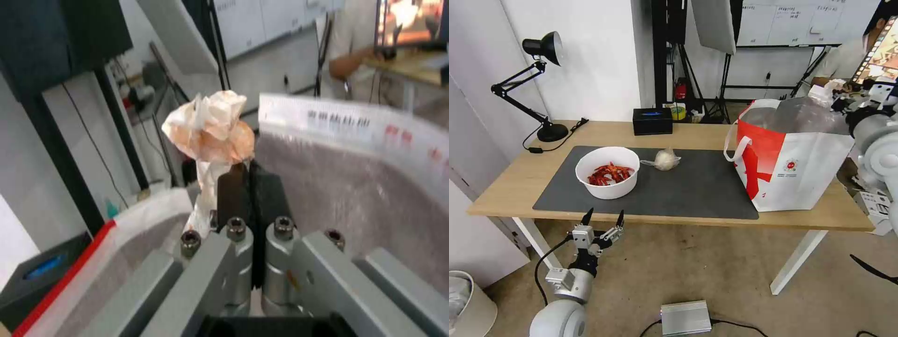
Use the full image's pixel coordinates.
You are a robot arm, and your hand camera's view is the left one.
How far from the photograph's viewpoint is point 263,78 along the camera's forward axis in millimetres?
2739

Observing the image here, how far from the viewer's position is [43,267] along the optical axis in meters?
0.62

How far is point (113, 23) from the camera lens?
1147mm

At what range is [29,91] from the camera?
0.64 metres

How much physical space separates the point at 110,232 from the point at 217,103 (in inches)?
8.09

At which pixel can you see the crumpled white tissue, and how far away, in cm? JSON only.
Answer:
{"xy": [213, 128], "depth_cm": 13.6}

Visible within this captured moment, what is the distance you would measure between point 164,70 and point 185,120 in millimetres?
2530

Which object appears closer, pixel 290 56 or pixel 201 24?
pixel 201 24

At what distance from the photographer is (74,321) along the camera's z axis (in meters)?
0.21

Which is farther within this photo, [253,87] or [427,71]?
[253,87]

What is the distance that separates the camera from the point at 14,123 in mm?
704

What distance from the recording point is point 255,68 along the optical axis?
2683 mm

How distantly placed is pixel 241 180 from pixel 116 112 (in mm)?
1307

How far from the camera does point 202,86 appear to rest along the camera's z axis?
2.65 meters

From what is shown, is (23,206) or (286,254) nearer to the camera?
(286,254)

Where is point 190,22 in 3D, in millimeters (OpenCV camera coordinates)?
(-204, -640, 1337)

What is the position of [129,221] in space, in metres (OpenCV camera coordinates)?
(-0.119, 0.049, 0.282)

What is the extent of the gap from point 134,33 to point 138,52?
0.461 feet
